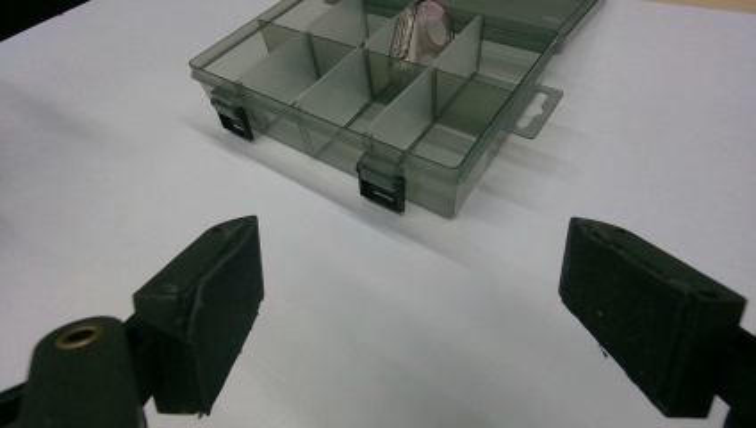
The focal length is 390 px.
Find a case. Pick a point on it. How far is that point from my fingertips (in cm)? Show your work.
Where the fingertips would meet: pixel (408, 236), depth ≈ 11.2 cm
Case: pixel (327, 32), depth ≈ 27.7 cm
Forward = object depth − fingertip depth = 27.7 − 11.2 = 16.5 cm
Right of the fingertips ≈ -4.5 cm
Down from the fingertips ≈ -13.6 cm
Straight-line distance = √(forward² + right² + down²) = √(16.5² + (-4.5)² + (-13.6)²) = 21.9 cm
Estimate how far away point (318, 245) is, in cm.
20.4
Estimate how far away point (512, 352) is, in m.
0.16
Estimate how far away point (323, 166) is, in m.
0.24
